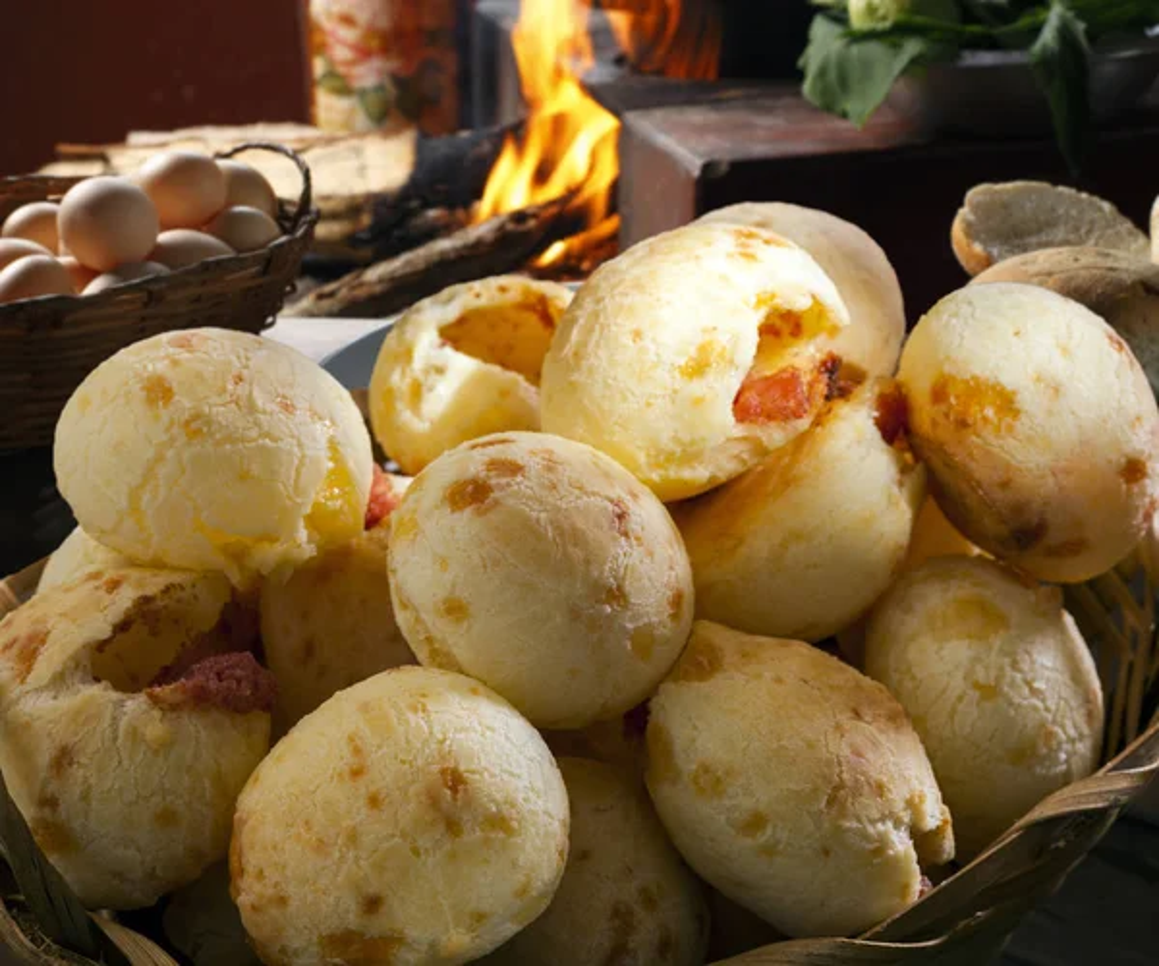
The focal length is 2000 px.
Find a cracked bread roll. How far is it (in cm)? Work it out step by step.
Location: (794, 783)
Edges: (678, 663), (910, 903)
Size in pixels = sqrt((910 - 678)^2 + (903 - 663)^2) = 334 px
True size: about 6.6 cm
Distance from the camera = focal length * true size / size in pixels = 2000 * 6.6 / 334 = 39.5 cm
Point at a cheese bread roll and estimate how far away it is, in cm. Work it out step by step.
Location: (213, 453)
Edges: (58, 437), (367, 468)
Size in pixels = sqrt((367 - 58)^2 + (468 - 437)^2) = 311 px
True size: about 6.4 cm
Distance from the camera = focal length * true size / size in pixels = 2000 * 6.4 / 311 = 41.2 cm
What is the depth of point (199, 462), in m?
0.409
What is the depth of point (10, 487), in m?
0.583
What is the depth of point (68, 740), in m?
0.393
